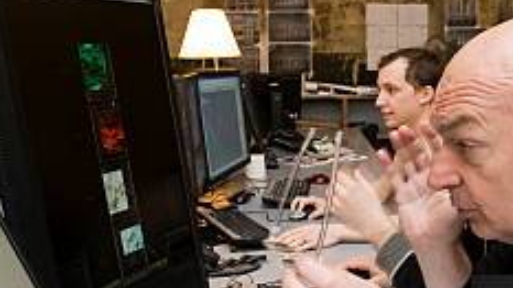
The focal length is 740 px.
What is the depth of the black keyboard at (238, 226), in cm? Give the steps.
Edge pixels: (200, 206), (259, 245)
Real size ~ 20.8 cm
Size in pixels = sqrt((259 - 200)**2 + (245 - 206)**2) = 71 px
Depth = focal length * real size / size in pixels = 740 * 20.8 / 71 = 216.8 cm
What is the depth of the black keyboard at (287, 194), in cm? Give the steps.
Edge pixels: (263, 193), (310, 191)
Real size ~ 18.0 cm
Size in pixels = sqrt((310 - 263)**2 + (193 - 191)**2) = 47 px
Depth = focal length * real size / size in pixels = 740 * 18.0 / 47 = 283.4 cm
